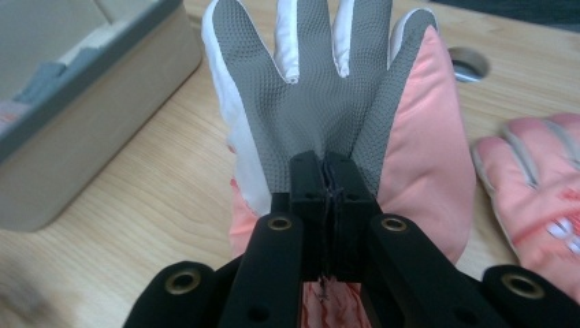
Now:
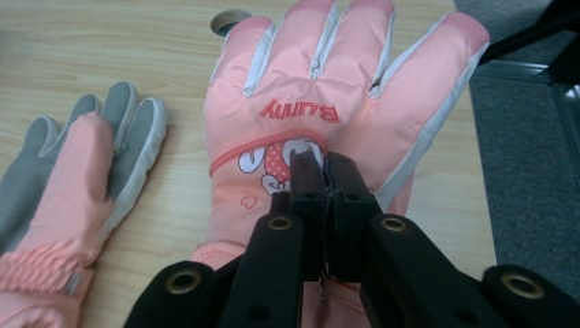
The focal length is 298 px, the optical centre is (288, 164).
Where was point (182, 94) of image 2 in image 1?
hidden
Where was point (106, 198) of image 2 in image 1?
hidden
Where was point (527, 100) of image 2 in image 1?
out of view
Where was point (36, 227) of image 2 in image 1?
hidden
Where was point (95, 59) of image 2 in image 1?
hidden
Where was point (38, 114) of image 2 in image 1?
hidden
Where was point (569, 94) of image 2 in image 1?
out of view
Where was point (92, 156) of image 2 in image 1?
hidden
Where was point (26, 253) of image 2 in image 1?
hidden
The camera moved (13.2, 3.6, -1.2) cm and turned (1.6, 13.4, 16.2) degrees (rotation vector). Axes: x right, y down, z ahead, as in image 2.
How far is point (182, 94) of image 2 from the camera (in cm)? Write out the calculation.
In image 1: hidden, so can't triangulate
Depth by eye ≈ 28.8 cm
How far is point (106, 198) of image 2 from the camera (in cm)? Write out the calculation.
In image 1: hidden, so can't triangulate
Depth by eye ≈ 20.3 cm
